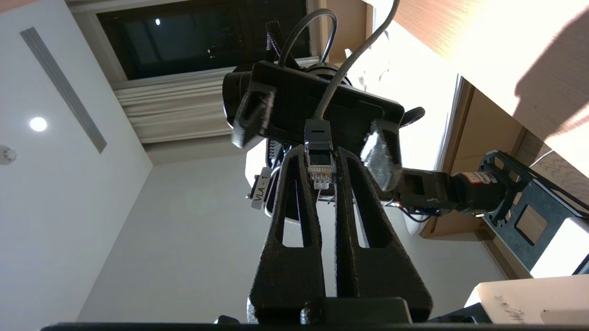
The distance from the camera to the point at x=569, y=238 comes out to 16.1 inches.
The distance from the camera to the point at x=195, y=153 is 125.3 inches.
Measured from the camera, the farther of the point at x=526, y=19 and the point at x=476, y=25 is the point at x=476, y=25.
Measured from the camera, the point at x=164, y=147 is 126.4 inches away.
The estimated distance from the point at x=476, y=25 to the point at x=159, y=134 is 121.5 inches.
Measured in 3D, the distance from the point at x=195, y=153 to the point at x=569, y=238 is 123.5 inches.
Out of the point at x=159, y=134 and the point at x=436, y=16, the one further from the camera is the point at x=159, y=134.
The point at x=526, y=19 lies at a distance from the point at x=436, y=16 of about 11.6 inches.
